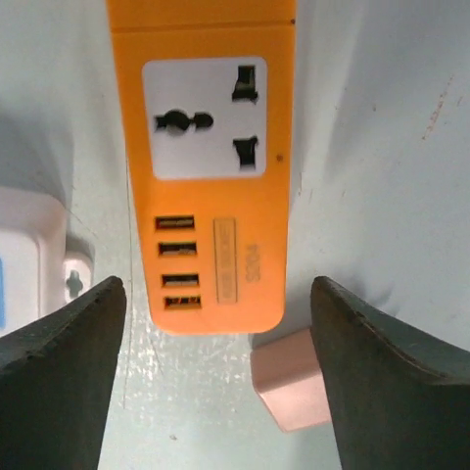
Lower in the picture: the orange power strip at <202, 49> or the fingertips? The fingertips
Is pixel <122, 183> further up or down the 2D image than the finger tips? Up
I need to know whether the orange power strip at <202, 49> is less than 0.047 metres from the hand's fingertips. No
